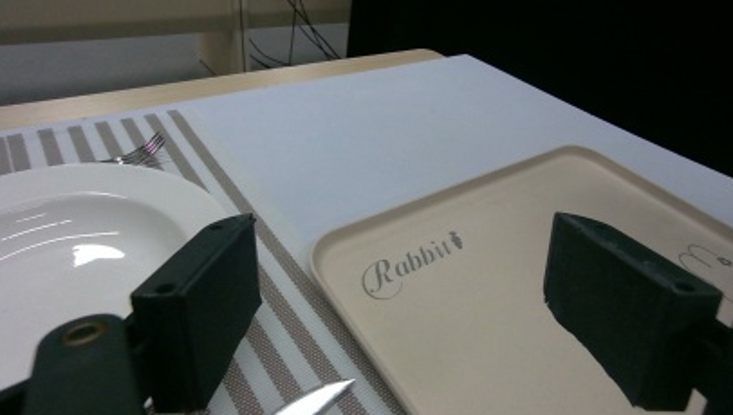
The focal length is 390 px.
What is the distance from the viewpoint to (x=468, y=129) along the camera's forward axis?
0.49 meters

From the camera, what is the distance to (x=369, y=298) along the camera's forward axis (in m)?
0.27

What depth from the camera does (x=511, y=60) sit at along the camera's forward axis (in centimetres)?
108.5

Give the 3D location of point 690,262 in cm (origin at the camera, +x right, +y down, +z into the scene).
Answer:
(29.3, 5.0, 34.7)

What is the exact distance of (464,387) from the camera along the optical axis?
231 millimetres

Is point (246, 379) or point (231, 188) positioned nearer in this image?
point (246, 379)

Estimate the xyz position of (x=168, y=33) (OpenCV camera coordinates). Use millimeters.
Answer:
(-701, -618, 1392)

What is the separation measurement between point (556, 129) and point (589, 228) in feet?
1.67

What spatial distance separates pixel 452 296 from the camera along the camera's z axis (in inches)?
11.05

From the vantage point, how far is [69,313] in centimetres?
22.9

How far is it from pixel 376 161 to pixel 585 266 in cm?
34.1

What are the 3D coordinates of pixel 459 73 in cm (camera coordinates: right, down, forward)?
(15.3, -22.1, 64.1)

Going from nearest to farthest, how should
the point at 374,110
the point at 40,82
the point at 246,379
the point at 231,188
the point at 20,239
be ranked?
the point at 246,379 < the point at 20,239 < the point at 231,188 < the point at 374,110 < the point at 40,82

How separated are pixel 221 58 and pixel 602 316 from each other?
1.99 meters

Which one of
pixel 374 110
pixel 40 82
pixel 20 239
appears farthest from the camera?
pixel 40 82

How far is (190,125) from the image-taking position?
0.41 metres

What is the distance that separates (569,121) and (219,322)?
23.33 inches

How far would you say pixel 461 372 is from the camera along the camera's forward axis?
0.24m

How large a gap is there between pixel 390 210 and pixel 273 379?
6.29 inches

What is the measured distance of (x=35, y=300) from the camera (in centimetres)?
23.2

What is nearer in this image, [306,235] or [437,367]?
[437,367]

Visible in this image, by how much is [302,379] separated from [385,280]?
90 mm
